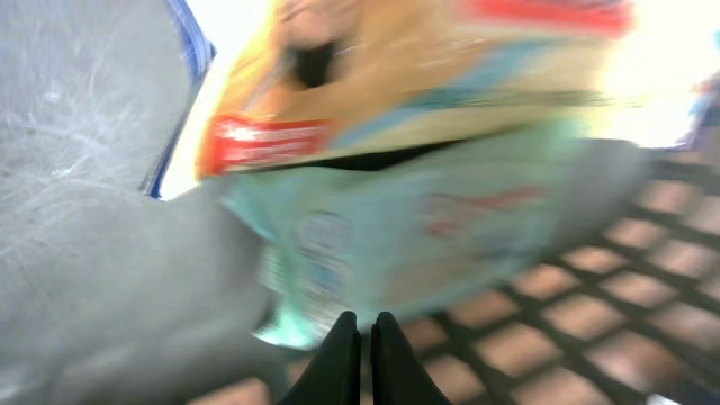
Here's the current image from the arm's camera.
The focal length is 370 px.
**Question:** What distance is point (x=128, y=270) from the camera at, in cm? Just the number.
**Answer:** 11.9

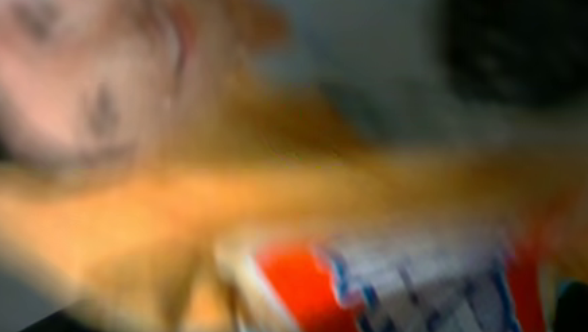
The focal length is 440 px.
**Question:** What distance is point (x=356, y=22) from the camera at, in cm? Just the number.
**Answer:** 10.9

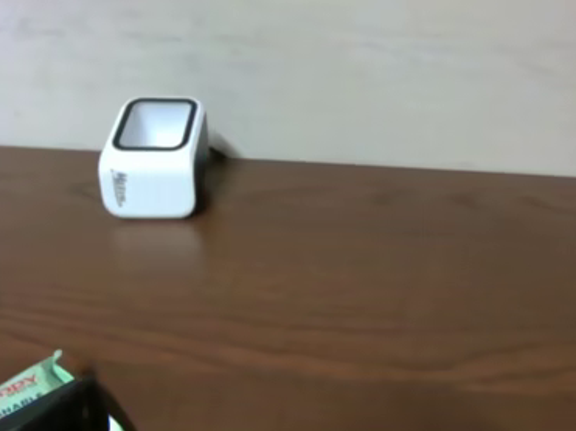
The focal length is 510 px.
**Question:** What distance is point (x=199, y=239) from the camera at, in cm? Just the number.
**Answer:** 46.3

